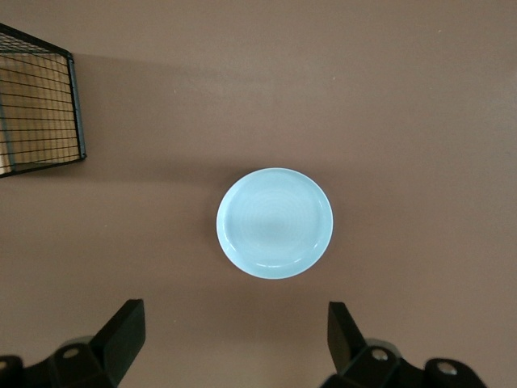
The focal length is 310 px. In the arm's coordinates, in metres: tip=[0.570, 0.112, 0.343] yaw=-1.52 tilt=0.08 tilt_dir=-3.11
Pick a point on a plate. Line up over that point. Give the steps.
Plate: pixel (275, 224)
Going straight down, the gripper lands at: (251, 190)
Gap right in the picture ~ 0.036 m
Gap up in the picture ~ -0.057 m
Picture right, in the arm's axes = (cos(yaw), sin(yaw)) = (cos(-1.52), sin(-1.52)) = (0.051, -0.999)
Picture up, in the arm's axes = (-sin(yaw), cos(yaw)) = (0.999, 0.051)
Move = gap right * picture right + gap up * picture up = 0.036 * (0.051, -0.999) + (-0.057) * (0.999, 0.051) = (-0.055, -0.039) m
New position = tip + move = (0.570, 0.112) + (-0.055, -0.039) = (0.515, 0.073) m
Distance to move = sqrt((-0.055)**2 + (-0.039)**2) = 0.067 m
Already lined up (within 0.02 m)? 0.067 >= 0.02, so no
